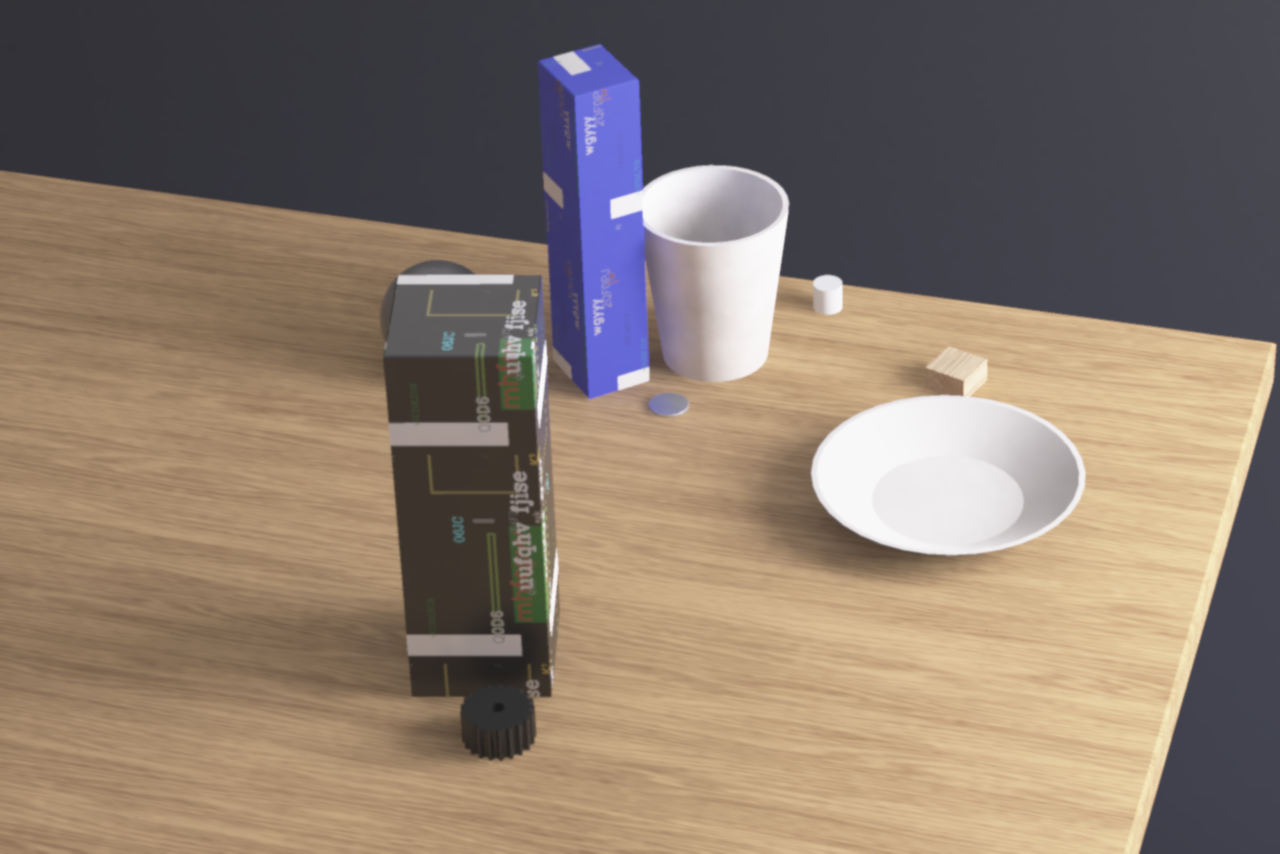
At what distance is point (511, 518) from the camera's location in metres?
1.813

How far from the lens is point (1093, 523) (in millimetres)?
1985

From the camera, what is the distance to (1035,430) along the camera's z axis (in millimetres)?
2025

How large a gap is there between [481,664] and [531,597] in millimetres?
51

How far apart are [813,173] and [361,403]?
1.874ft

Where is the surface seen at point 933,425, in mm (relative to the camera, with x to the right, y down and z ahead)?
(162, -1, 2042)

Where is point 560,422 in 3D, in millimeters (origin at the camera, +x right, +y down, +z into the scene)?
(-45, -3, 2079)

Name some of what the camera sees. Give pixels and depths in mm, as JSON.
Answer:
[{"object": "block", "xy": [956, 373], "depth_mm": 2081}, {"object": "cap", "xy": [827, 295], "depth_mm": 2153}]

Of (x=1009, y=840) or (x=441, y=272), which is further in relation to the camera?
(x=441, y=272)

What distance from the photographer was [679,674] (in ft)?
6.201

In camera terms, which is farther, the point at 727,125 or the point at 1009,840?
the point at 727,125

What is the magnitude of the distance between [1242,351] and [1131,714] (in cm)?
33.8

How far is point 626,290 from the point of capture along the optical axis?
2067mm

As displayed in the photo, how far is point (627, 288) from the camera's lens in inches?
81.38

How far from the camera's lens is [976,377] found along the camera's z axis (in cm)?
208.7

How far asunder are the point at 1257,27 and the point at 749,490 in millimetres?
595

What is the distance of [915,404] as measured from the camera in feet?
6.712

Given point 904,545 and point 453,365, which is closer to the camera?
point 453,365
